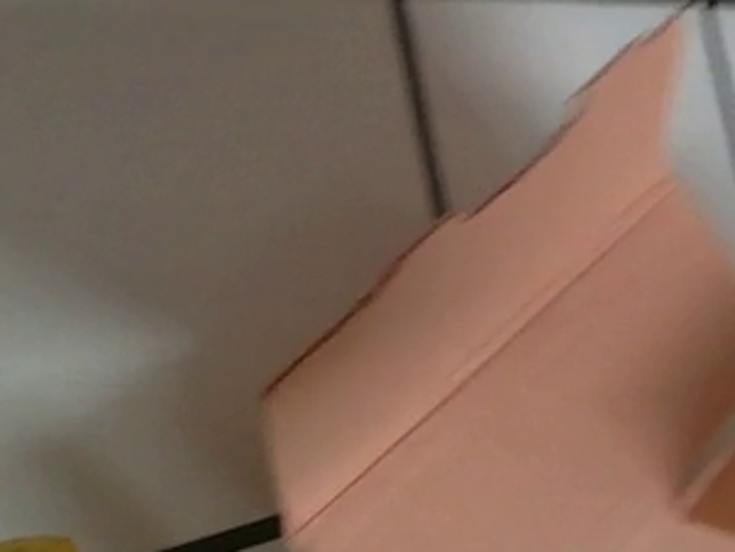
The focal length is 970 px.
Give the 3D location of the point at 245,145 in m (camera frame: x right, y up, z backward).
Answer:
(-0.022, 0.024, -0.179)

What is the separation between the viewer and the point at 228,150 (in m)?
0.178

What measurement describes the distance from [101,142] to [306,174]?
0.038m

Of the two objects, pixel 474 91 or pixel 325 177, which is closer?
pixel 325 177

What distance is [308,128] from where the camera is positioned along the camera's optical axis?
7.32 inches

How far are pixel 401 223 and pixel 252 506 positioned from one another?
0.061 meters

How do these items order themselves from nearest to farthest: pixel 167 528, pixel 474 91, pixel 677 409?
1. pixel 167 528
2. pixel 677 409
3. pixel 474 91

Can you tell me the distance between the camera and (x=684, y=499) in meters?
0.184

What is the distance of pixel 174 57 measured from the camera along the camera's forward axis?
175mm

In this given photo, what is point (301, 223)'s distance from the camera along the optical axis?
0.599 ft

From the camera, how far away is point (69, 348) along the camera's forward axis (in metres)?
0.159

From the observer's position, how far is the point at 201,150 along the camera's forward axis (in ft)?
0.574

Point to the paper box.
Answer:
[592, 465]

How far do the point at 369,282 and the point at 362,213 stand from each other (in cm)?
1.3

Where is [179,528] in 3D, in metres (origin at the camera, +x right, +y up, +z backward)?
(-0.030, -0.041, -0.163)

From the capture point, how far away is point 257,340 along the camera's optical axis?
17.5cm

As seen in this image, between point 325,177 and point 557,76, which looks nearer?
point 325,177
